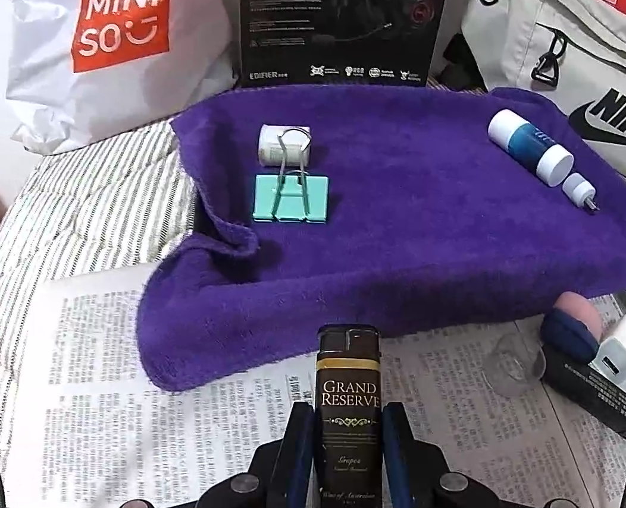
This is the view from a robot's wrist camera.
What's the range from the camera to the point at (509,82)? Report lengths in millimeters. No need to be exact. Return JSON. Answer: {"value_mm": 327}
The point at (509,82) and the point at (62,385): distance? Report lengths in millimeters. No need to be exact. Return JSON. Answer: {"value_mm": 459}
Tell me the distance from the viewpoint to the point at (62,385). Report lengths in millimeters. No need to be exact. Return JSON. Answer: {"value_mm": 142}
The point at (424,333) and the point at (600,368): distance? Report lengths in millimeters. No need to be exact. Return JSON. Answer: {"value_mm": 110}
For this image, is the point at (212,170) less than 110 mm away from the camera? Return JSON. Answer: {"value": false}
